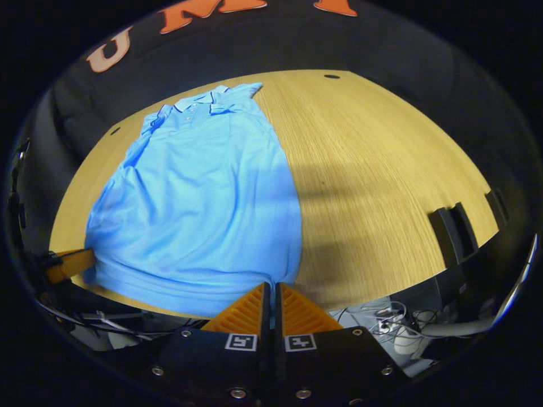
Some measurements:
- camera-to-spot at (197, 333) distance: 60 mm
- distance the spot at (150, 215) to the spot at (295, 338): 202 mm
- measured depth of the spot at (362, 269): 135 mm
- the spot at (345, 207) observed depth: 170 mm
